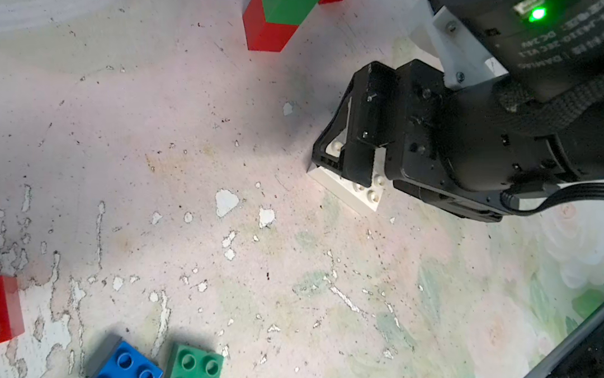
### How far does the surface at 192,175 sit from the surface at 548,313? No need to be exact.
In the real scene, the surface at 548,313 and the surface at 192,175 are separated by 0.40 m, point to point.

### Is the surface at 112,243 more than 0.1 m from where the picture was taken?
Yes.

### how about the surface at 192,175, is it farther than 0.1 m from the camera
Yes.

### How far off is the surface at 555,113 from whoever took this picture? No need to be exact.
Seen from the camera, the surface at 555,113 lies at a depth of 0.16 m.

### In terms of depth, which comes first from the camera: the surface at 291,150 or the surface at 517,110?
Of the surface at 291,150 and the surface at 517,110, the shallower in depth is the surface at 517,110.

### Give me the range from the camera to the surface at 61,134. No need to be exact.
The depth of the surface at 61,134 is 0.24 m.

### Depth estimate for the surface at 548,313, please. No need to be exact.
By my estimate, the surface at 548,313 is 0.44 m from the camera.

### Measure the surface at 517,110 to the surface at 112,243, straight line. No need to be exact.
The distance of the surface at 517,110 from the surface at 112,243 is about 0.24 m.

